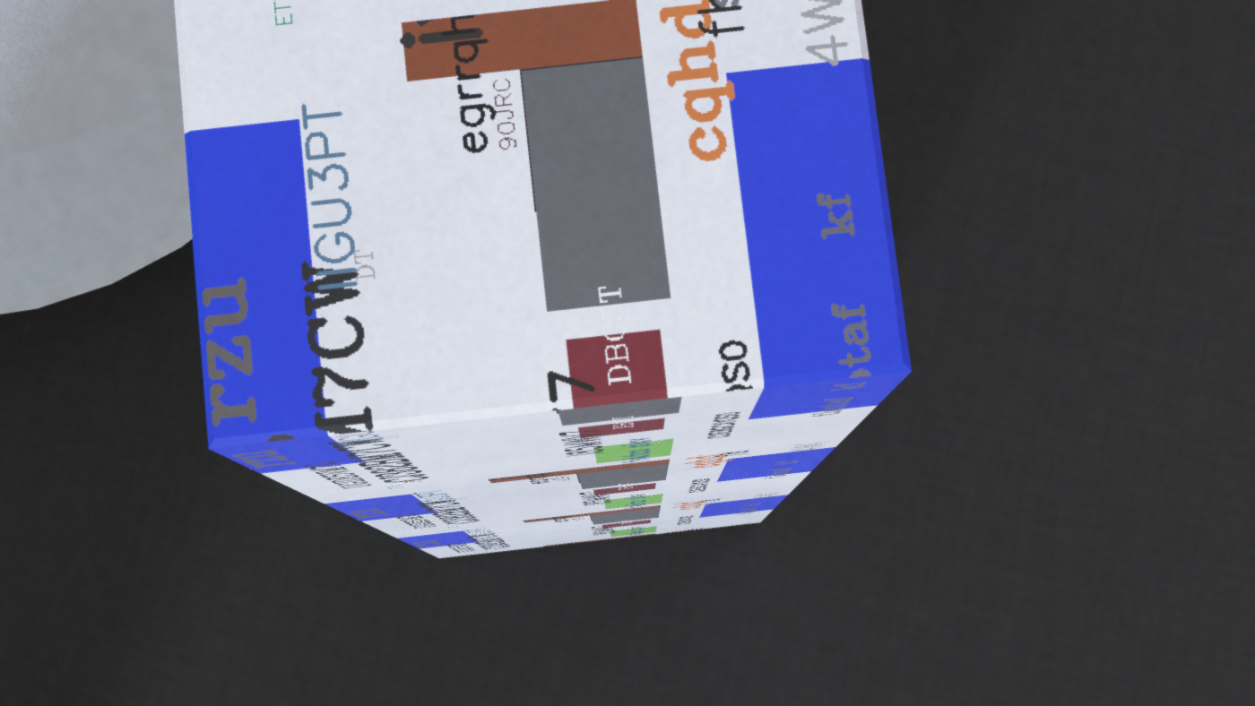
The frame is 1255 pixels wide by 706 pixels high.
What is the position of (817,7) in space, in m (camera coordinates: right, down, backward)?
(0.018, -0.034, -0.185)

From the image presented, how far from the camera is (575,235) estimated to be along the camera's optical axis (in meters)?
0.18

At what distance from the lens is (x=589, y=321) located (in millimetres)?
180

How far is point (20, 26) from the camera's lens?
40.7 centimetres

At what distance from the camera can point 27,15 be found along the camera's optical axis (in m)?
0.41

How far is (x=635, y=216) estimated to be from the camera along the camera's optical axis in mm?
181

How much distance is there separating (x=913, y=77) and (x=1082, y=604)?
0.383 ft

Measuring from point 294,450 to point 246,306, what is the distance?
0.02 m

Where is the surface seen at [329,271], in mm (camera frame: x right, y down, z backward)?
(-28, -8, -181)

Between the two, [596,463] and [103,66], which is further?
[103,66]

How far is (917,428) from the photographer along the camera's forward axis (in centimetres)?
39.7

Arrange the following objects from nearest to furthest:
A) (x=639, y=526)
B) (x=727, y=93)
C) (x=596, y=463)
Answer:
(x=727, y=93)
(x=596, y=463)
(x=639, y=526)

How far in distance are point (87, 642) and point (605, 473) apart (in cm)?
18.4

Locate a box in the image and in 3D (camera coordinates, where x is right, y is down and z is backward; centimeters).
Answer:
(537, 257), at (-0.9, -0.9, -18.1)

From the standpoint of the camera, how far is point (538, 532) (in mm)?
348

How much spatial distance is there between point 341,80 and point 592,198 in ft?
0.09

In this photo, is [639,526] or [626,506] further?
[639,526]

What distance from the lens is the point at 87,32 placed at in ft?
1.33
